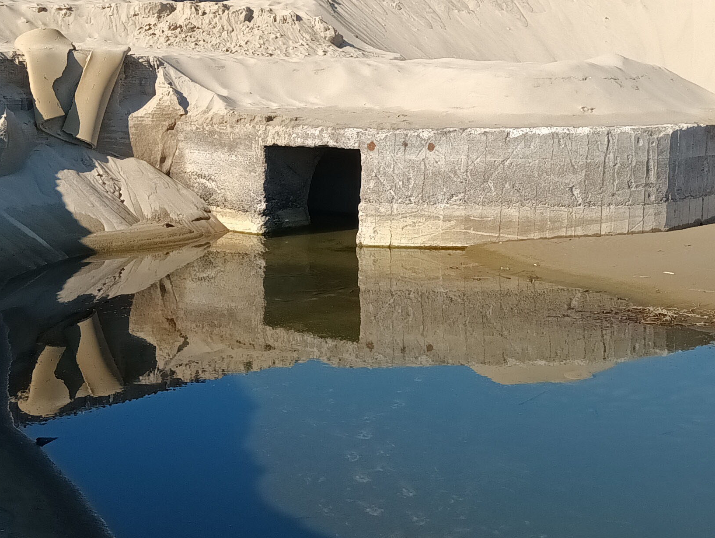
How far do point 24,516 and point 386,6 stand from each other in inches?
663

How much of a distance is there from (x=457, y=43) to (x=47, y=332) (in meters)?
14.1

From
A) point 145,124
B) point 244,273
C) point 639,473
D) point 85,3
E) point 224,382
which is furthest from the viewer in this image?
point 85,3

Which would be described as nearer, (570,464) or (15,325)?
(570,464)

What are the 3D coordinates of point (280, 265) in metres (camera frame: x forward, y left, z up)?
(11.21, 0.79, 0.04)

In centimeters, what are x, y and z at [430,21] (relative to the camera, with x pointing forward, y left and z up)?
(2106, -142, 485)

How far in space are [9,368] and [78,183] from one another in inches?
199

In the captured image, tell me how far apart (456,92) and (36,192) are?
5055mm

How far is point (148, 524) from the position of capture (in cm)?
516

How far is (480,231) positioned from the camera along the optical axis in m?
11.5

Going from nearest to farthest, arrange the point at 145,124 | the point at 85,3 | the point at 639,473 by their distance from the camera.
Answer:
1. the point at 639,473
2. the point at 145,124
3. the point at 85,3

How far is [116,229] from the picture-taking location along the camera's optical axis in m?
11.9

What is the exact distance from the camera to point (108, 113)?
42.4 ft

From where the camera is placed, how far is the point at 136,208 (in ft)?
40.5

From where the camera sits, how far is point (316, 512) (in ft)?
17.3

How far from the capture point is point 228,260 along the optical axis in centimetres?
1141

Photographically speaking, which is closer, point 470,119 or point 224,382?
point 224,382

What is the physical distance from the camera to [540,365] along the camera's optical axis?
7691 millimetres

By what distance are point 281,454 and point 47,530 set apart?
4.99 ft

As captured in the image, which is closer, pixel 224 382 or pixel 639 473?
pixel 639 473

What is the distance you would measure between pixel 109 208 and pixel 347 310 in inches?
154

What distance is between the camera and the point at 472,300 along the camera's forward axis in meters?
9.52

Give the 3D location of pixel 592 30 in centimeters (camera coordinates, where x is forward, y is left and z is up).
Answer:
(2171, -474, 480)
